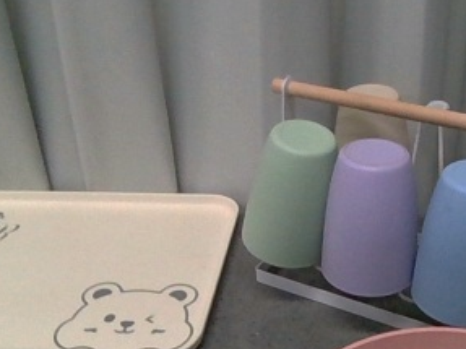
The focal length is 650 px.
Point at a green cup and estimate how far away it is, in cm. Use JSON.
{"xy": [281, 232], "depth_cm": 52.7}
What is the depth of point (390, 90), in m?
0.616
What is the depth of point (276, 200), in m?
0.515
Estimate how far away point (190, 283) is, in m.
0.610
